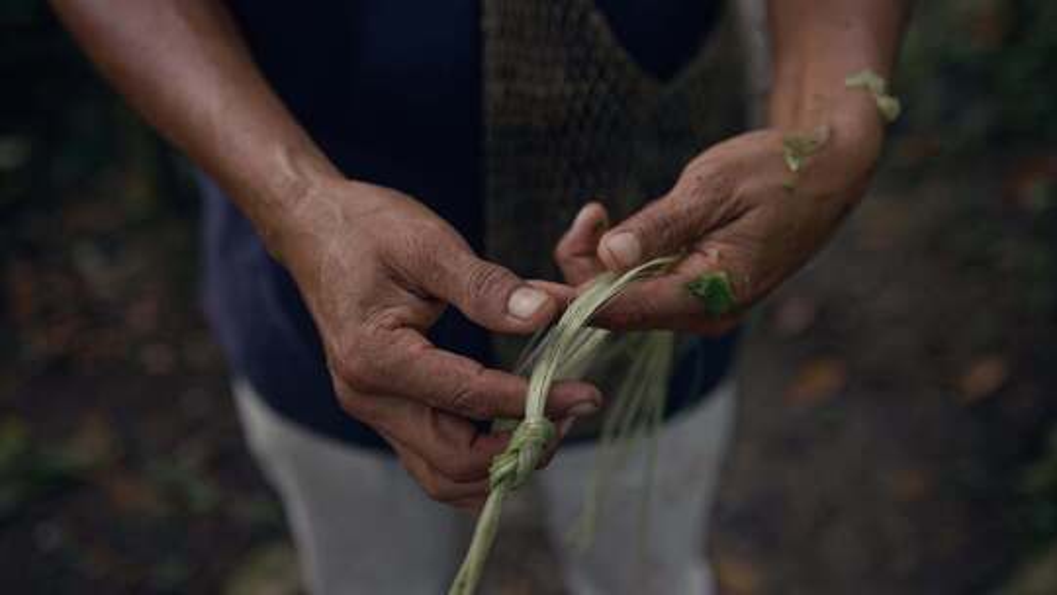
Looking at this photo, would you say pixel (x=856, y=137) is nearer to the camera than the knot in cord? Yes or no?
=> no
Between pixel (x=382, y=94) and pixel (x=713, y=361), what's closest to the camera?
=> pixel (x=382, y=94)
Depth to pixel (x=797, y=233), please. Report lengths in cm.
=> roughly 63.3 cm
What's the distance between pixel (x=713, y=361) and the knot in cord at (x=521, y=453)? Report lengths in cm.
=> roughly 24.9 cm
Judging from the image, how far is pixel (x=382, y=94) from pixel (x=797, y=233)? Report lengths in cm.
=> roughly 17.7 cm
